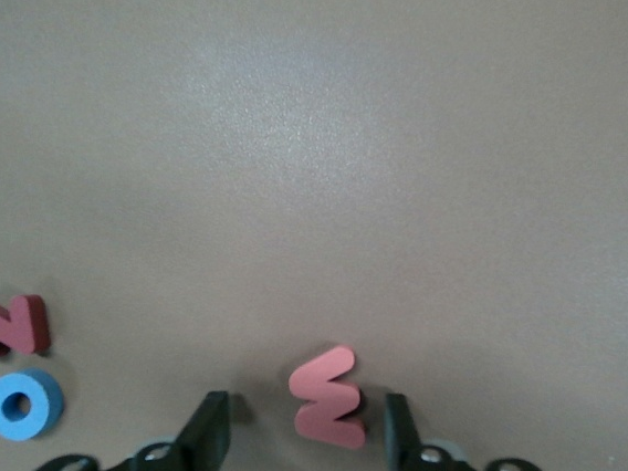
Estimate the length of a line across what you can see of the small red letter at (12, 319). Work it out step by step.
True size ~ 1.9 cm
Endpoints: (11, 299), (16, 350)
Apparent size = sqrt((16 - 11)**2 + (350 - 299)**2) = 51 px
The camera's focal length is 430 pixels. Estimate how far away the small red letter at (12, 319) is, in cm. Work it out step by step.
Distance from the camera = focal length * true size / apparent size = 430 * 1.9 / 51 = 16.0 cm
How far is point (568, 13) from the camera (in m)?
0.157
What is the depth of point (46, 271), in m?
0.165
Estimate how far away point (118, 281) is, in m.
0.164
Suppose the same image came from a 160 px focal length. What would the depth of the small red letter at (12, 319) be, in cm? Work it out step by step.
Distance from the camera = focal length * true size / apparent size = 160 * 1.9 / 51 = 6.0 cm
